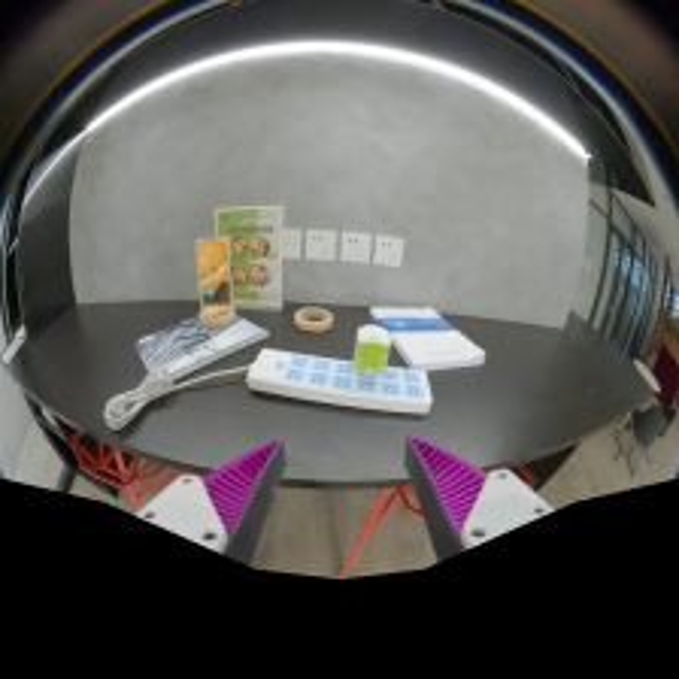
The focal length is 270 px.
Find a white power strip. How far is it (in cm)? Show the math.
Pixel: (319, 380)
Edge pixels: (250, 370), (430, 395)
Size in pixels = sqrt((430 - 250)^2 + (395 - 370)^2) = 182 px
Physical size ≈ 32.2 cm
Depth = focal length * physical size / size in pixels = 270 * 32.2 / 182 = 47.8 cm
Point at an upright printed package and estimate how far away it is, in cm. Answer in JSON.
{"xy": [219, 280], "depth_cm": 60.6}
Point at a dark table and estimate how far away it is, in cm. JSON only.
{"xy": [122, 341], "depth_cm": 55.0}
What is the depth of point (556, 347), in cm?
73.1
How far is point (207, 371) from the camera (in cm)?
49.6
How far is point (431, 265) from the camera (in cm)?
79.5
